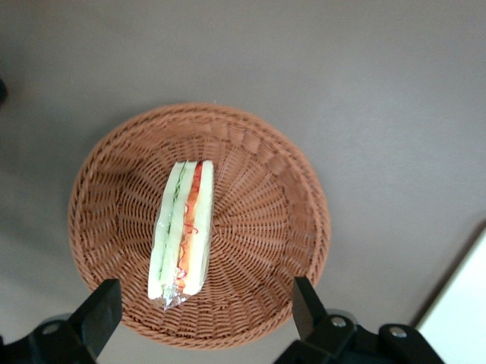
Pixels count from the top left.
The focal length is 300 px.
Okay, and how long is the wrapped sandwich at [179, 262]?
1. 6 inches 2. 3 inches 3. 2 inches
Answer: 1.
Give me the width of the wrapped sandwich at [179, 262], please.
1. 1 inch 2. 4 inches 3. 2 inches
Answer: 3.
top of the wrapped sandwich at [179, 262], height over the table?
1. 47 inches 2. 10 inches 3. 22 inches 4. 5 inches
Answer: 4.
